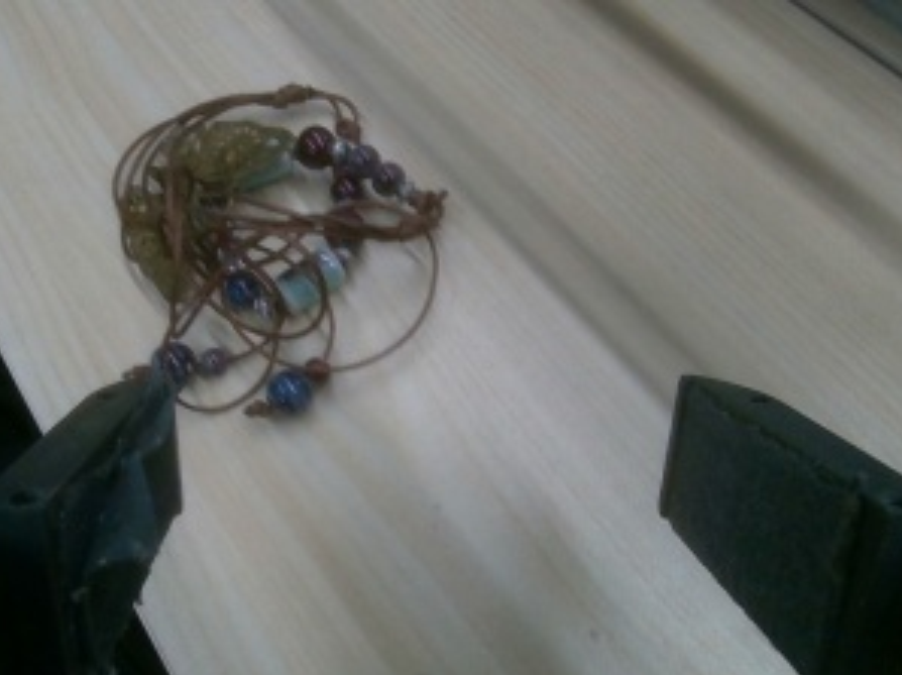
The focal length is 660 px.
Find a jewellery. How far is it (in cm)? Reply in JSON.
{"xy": [246, 261], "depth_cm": 14.2}
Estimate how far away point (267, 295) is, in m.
0.146
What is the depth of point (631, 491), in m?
0.134
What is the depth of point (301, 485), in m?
0.137
